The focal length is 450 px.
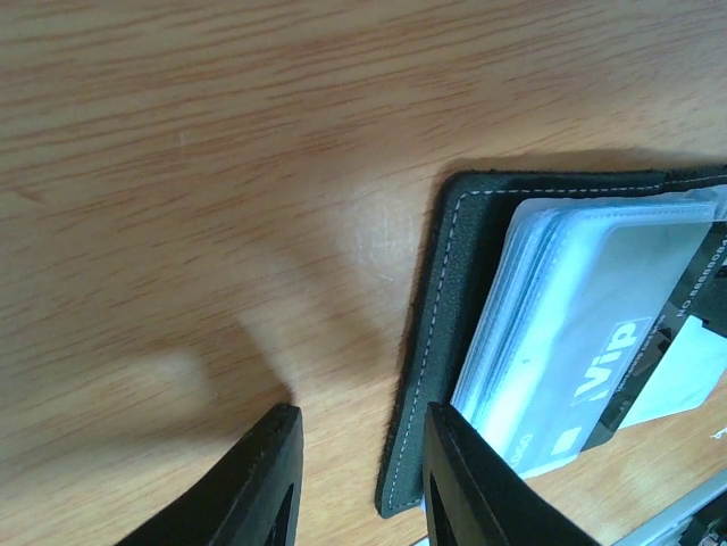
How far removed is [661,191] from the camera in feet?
0.337

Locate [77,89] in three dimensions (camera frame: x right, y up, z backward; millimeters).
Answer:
(-34, 21, -52)

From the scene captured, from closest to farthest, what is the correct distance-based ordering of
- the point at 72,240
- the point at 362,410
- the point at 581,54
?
1. the point at 72,240
2. the point at 581,54
3. the point at 362,410

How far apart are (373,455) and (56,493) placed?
70 mm

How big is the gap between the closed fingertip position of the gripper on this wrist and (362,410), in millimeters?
10

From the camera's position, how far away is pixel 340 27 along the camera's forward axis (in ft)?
0.202

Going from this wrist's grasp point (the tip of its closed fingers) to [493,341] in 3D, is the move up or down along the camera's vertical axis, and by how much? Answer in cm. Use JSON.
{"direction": "up", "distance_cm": 1.8}

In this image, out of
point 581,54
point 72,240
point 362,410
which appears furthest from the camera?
point 362,410

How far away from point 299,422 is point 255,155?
56 mm

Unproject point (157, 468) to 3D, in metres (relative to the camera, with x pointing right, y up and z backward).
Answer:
(-0.040, -0.039, -0.087)

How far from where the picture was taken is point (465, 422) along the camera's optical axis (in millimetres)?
82

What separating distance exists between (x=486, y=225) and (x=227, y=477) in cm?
6.2

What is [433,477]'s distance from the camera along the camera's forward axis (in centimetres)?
9.2

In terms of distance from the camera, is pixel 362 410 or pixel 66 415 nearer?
pixel 66 415

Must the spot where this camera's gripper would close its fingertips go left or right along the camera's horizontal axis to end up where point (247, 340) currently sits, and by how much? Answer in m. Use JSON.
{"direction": "left", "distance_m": 0.021}

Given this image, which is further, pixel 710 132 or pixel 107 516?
pixel 710 132

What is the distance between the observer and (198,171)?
6.3 centimetres

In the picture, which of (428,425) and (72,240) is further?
(428,425)

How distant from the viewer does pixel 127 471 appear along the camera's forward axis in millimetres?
84

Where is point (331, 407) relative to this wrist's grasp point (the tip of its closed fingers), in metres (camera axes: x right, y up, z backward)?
(-0.007, 0.003, -0.005)

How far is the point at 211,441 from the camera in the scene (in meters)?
0.090

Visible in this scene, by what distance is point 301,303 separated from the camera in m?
0.082

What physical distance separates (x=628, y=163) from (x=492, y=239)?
4.2 centimetres

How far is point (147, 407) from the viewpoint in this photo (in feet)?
0.259

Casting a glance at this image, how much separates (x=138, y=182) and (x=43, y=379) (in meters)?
0.035

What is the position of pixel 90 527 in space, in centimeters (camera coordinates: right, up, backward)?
(-5.3, -5.1, -8.7)

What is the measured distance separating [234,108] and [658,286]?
0.351 feet
